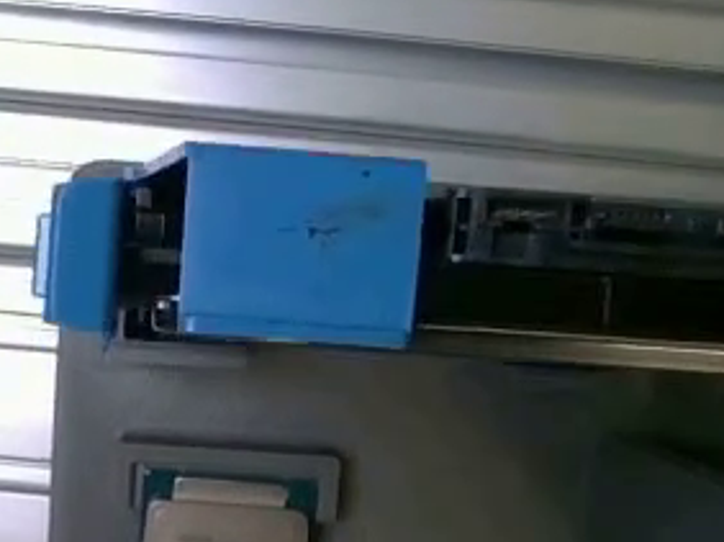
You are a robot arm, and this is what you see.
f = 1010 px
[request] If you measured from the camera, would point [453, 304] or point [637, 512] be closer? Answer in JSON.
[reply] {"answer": "point [453, 304]"}
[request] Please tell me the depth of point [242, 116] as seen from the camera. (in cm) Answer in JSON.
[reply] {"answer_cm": 26.8}
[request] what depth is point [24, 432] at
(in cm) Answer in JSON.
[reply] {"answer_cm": 25.7}
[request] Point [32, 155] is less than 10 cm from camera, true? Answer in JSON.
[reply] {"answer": false}
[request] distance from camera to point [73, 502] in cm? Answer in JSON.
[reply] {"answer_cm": 25.3}
